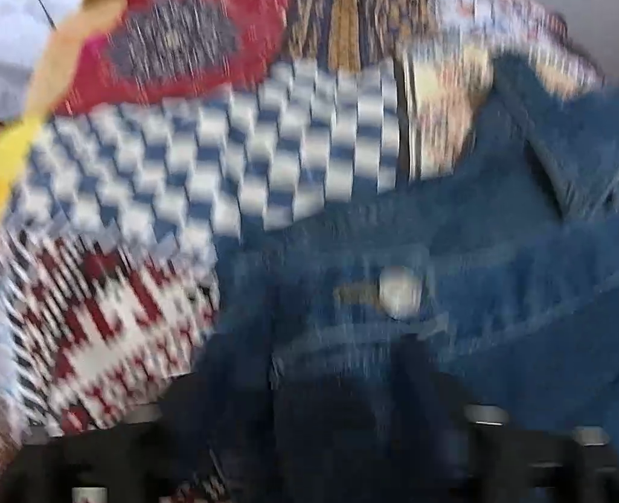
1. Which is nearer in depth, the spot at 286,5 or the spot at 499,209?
spot at 499,209
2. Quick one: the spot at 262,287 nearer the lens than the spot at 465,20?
yep
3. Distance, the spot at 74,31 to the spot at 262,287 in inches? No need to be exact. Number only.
12
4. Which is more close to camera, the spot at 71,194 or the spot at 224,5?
spot at 71,194
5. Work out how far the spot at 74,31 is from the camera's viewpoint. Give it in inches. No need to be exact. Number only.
10
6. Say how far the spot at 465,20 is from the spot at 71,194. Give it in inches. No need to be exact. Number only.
16
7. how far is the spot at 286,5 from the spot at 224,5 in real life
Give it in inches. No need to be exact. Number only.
2
